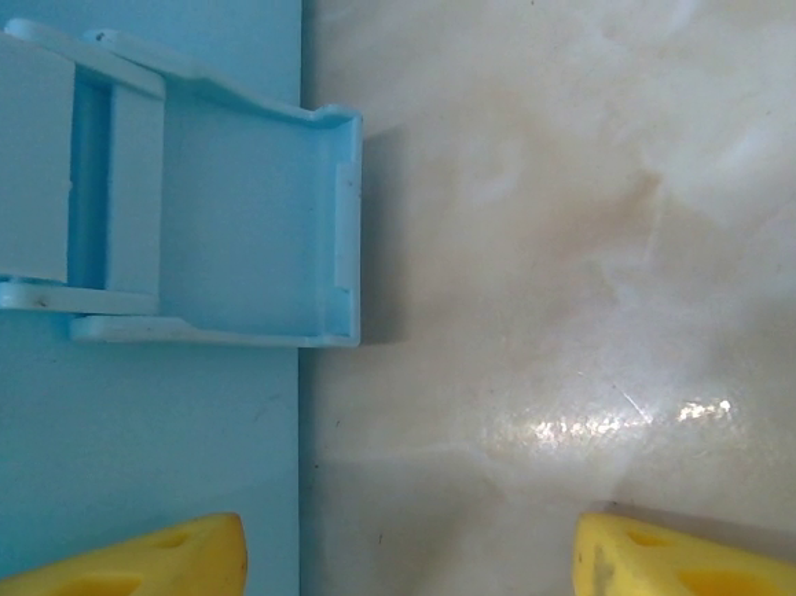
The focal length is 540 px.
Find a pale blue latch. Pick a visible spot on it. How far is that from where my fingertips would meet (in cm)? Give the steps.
Where the fingertips would meet: pixel (409, 539), depth ≈ 9.3 cm
Pale blue latch: pixel (132, 179), depth ≈ 8.1 cm
Forward = object depth - fingertip depth = 8.1 - 9.3 = -1.2 cm
Right of the fingertips ≈ -4.2 cm
Down from the fingertips ≈ -5.9 cm
Total distance = √(forward² + right² + down²) = √((-1.2)² + (-4.2)² + (-5.9)²) = 7.3 cm
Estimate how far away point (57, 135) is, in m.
0.071
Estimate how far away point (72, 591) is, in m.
0.069
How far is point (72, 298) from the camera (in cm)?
7.4
